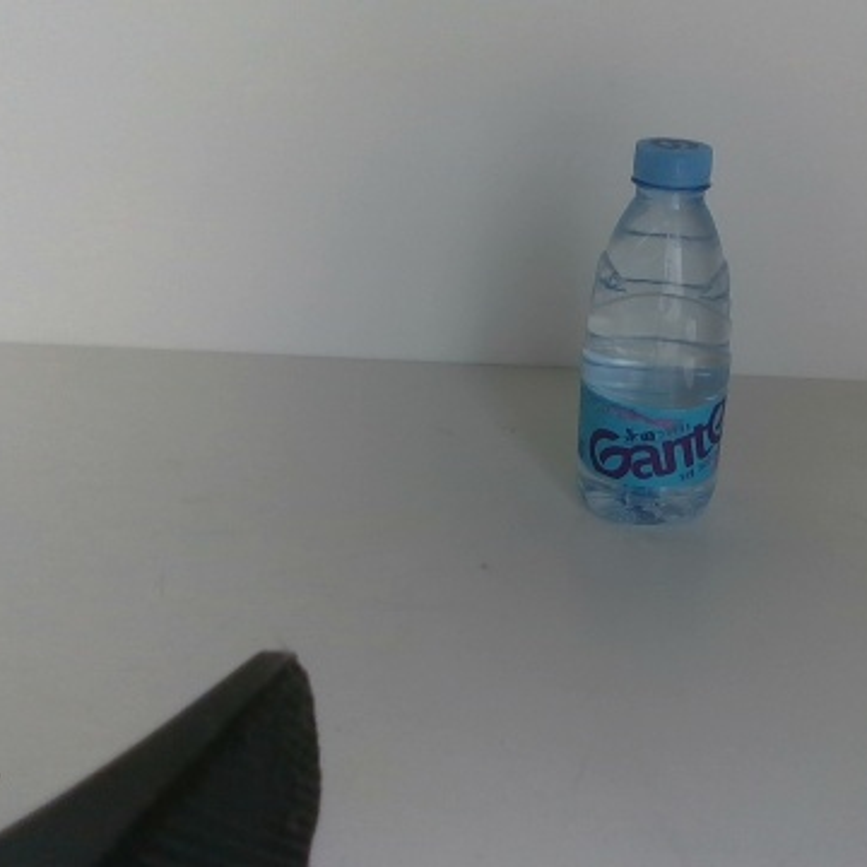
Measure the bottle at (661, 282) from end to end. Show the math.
True size ≈ 16.9 cm
Endpoints: (646, 524), (670, 141)
Size in pixels = √((670 − 646)² + (524 − 141)²) = 384 px
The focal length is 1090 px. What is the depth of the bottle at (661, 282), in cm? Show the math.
Distance from the camera = focal length × true size / size in pixels = 1090 × 16.9 / 384 = 48.0 cm
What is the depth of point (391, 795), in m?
0.348
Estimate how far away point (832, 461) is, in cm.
58.9
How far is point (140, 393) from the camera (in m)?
0.586
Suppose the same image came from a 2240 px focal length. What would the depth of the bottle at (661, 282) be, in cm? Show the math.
Distance from the camera = focal length × true size / size in pixels = 2240 × 16.9 / 384 = 98.6 cm
